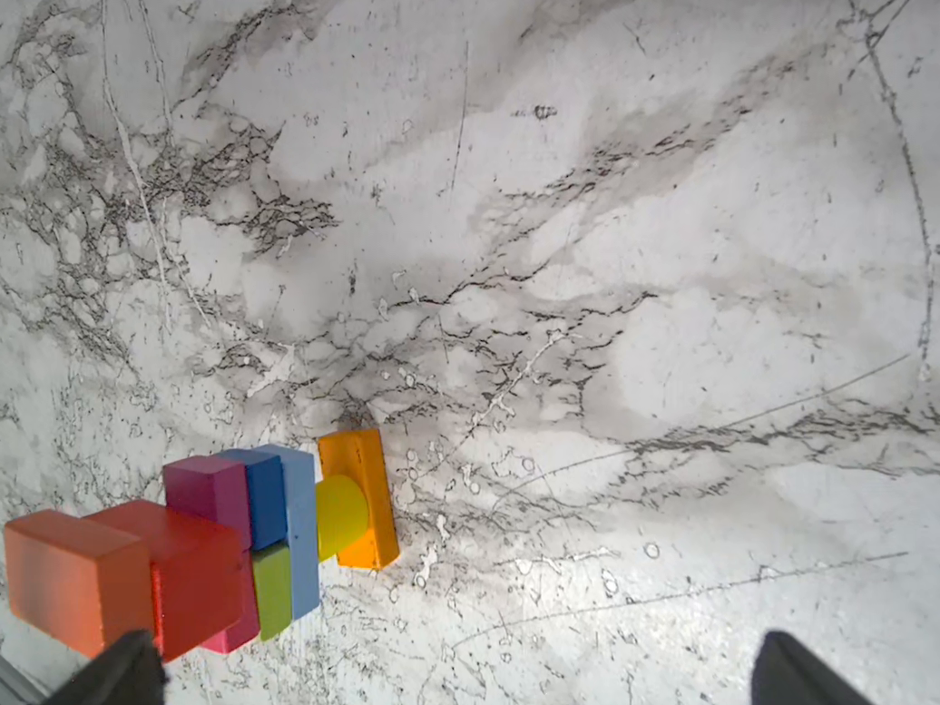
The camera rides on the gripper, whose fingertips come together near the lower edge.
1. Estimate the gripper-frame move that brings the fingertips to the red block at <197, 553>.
8.0 cm left; 5.8 cm down; 7.8 cm forward
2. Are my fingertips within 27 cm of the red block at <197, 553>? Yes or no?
yes
